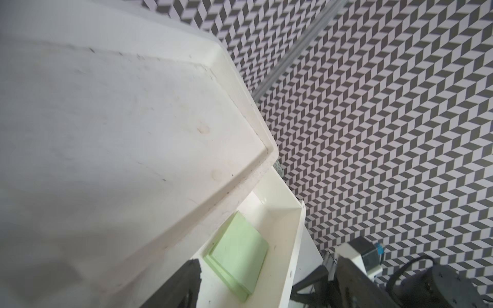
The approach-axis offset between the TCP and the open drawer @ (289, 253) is 99 millimeters.
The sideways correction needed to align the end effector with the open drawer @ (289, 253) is 41 millimeters to the right.
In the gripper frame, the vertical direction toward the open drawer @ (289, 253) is down.
